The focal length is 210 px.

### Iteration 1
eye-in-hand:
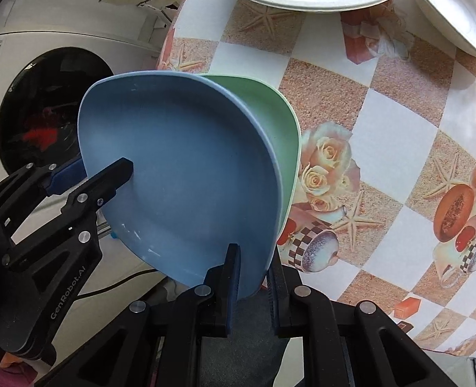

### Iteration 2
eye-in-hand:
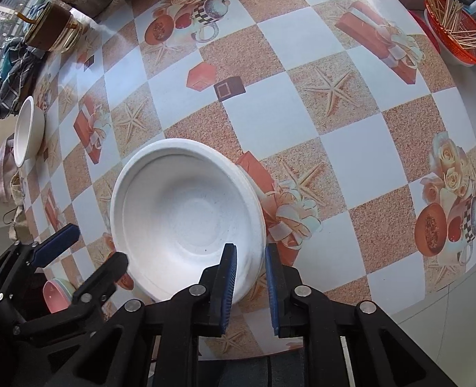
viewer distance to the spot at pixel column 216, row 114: 0.176 m
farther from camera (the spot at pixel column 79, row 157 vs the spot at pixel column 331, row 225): the spot at pixel column 79, row 157
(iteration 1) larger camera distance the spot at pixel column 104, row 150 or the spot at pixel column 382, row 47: the spot at pixel column 382, row 47
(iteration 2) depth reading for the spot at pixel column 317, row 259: 0.166 m
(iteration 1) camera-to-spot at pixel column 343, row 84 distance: 0.204 m
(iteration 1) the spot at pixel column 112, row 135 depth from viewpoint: 0.139 m
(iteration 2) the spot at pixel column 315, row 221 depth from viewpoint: 0.164 m
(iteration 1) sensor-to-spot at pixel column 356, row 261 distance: 0.249 m
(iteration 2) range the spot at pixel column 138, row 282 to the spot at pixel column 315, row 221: 0.157 m
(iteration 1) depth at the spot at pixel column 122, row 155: 0.149 m
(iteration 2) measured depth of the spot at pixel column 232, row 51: 0.167 m
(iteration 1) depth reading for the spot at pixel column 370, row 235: 0.234 m
